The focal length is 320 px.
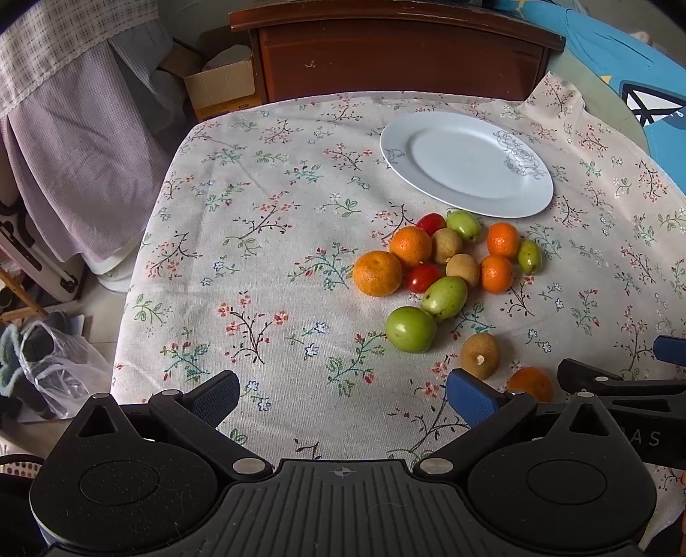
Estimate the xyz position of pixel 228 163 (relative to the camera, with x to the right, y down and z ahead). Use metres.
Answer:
(-0.134, -0.154, 0.331)

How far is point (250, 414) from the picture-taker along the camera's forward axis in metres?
0.184

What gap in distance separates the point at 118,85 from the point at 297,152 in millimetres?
340

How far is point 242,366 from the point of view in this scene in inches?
7.96

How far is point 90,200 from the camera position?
16.56 inches

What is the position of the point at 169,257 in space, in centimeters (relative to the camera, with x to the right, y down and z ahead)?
(-15.4, -3.4, 25.1)

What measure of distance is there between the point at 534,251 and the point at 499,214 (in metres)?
0.054

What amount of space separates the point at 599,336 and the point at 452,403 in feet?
0.594

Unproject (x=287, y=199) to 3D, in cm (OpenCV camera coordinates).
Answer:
(-5.4, -9.3, 29.3)

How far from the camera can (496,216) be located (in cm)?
26.0

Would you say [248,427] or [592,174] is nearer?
[248,427]

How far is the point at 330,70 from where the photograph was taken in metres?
0.356

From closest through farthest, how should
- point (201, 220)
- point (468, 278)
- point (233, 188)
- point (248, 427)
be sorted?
point (248, 427) < point (468, 278) < point (201, 220) < point (233, 188)

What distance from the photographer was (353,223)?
273 millimetres

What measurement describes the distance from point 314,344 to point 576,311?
0.217 meters

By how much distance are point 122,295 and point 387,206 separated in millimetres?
669

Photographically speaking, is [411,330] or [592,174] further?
[592,174]

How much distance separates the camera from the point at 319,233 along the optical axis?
266 millimetres

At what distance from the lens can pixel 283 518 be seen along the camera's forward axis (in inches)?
1.79

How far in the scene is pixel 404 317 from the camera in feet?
0.636

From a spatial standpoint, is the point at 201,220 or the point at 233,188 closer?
the point at 201,220

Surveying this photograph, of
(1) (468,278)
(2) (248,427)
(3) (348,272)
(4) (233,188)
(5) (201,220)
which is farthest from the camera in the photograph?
(4) (233,188)

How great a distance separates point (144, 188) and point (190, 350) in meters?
0.441
